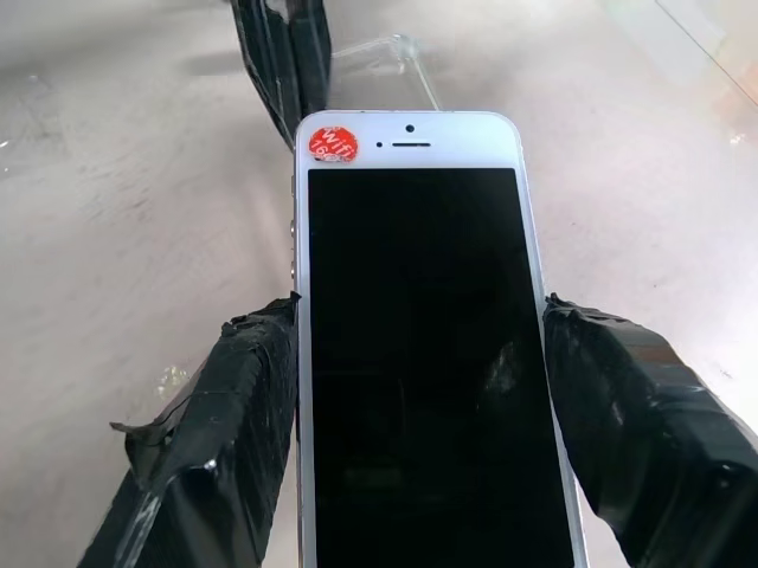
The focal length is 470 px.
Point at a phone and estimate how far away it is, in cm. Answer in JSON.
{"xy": [432, 464], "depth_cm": 9.0}
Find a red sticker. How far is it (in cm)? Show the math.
Location: (333, 144)
Endpoints: (309, 144), (357, 144)
Size in the image = 357 - 309 = 48 px
Physical size ~ 1.2 cm
Depth = focal length * physical size / size in the image = 470 * 1.2 / 48 = 11.8 cm
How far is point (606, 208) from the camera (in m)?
0.203
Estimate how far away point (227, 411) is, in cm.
6.1
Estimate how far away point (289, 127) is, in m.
0.160
